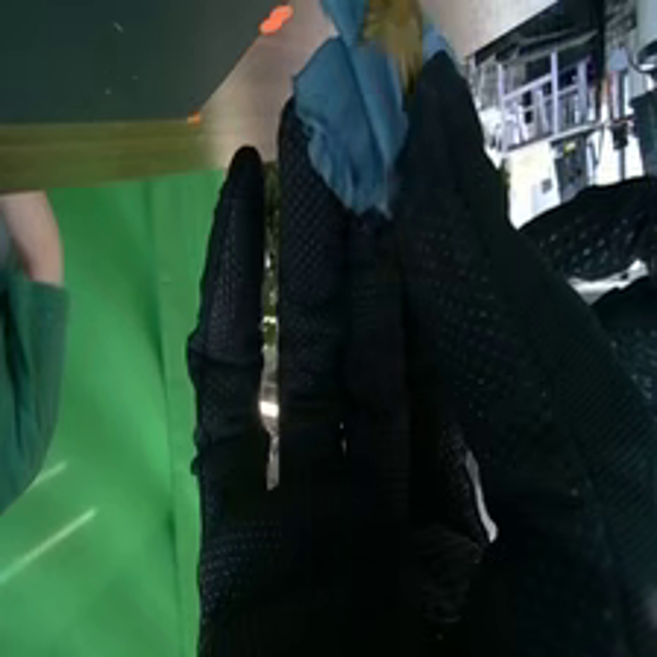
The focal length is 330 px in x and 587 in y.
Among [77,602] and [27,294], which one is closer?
[27,294]

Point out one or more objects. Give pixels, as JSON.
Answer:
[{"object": "blue flower", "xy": [347, 124]}]

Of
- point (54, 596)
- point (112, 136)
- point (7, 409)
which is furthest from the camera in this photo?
point (54, 596)

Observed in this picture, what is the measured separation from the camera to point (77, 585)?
1.058 meters

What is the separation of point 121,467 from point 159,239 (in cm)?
46.0

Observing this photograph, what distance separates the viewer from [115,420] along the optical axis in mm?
1107

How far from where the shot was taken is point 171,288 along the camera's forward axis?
1179 mm

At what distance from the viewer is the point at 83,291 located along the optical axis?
1.040m

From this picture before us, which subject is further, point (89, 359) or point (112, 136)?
point (89, 359)

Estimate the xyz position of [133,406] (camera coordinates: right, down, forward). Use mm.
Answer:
(-686, 155, 1140)

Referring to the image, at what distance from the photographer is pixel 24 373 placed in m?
0.661

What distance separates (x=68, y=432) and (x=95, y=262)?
12.22 inches

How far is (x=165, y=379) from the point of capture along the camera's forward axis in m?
1.207

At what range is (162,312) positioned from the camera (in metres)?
1.164

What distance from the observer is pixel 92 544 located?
3.540 feet

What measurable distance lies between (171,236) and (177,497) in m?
0.536

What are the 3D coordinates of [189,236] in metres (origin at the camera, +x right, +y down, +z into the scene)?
(-0.522, -0.186, 1.212)

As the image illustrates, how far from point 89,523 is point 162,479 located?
0.225 meters
